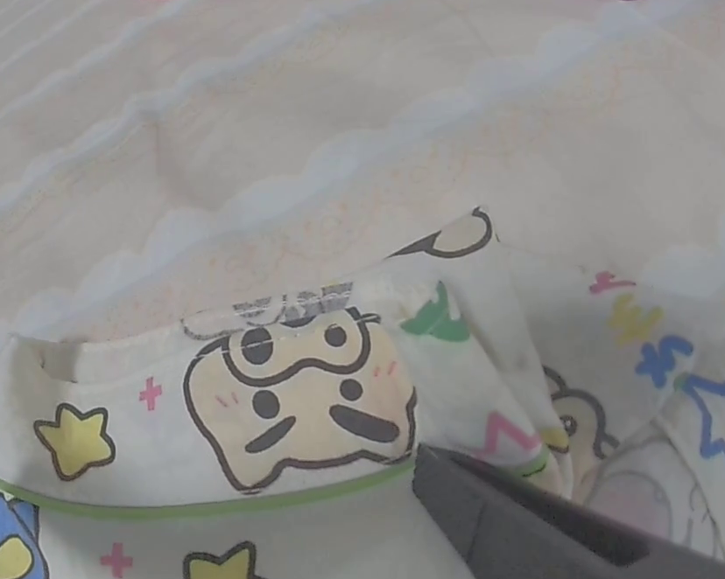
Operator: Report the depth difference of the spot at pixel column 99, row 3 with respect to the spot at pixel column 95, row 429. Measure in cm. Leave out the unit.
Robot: 12.8
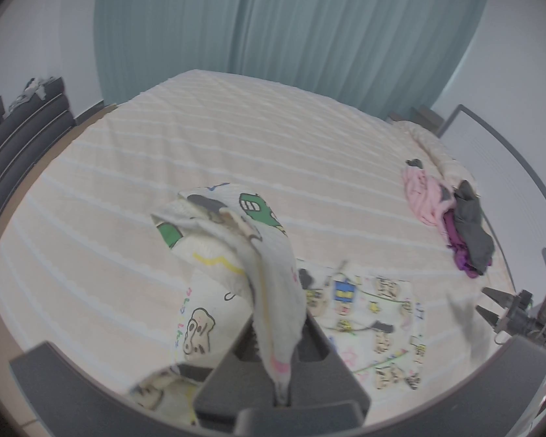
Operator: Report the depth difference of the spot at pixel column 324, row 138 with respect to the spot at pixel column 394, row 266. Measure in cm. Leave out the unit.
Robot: 23.1
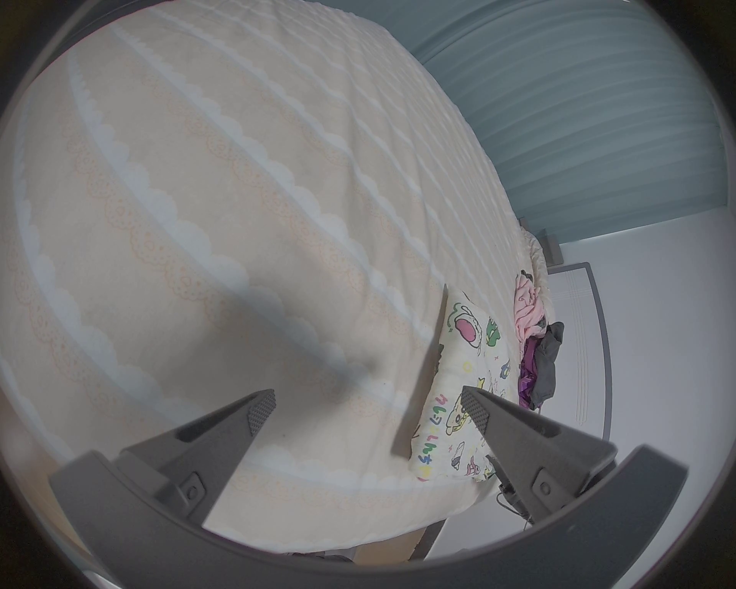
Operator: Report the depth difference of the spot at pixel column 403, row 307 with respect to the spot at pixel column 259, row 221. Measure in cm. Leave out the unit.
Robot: 7.4
